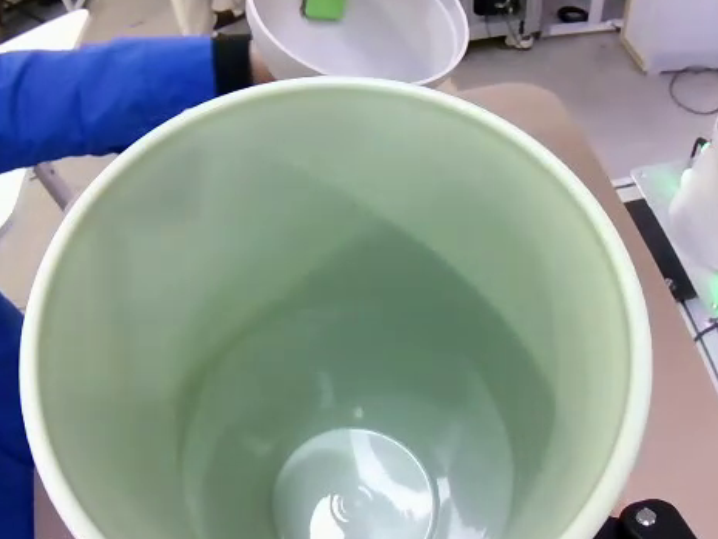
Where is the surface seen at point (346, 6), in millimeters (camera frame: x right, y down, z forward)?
(-9, -152, 302)

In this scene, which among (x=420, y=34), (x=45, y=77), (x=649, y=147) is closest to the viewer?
(x=420, y=34)

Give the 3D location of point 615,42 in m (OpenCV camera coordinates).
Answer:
(1.036, -0.931, 1.996)

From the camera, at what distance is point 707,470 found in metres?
0.356

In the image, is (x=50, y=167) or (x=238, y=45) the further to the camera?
(x=50, y=167)

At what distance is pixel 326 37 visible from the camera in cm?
30.2

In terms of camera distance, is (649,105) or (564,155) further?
(649,105)

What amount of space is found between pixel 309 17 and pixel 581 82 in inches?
74.30

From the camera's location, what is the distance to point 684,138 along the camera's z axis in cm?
169.1

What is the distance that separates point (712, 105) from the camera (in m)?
1.762

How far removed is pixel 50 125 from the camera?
1.244 ft

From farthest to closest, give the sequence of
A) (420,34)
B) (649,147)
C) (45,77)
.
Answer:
(649,147), (45,77), (420,34)

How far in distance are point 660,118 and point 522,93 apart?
4.882ft

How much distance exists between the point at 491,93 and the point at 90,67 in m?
0.430

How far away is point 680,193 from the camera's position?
631mm

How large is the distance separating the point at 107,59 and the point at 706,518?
574 millimetres

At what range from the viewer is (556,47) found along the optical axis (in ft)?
6.610

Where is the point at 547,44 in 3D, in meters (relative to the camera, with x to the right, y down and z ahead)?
(0.746, -0.906, 2.036)

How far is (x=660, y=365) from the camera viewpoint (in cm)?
41.0

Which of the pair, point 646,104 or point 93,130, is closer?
point 93,130

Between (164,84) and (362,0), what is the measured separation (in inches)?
6.67

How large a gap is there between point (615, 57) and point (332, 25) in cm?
205.2

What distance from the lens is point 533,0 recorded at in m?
1.860
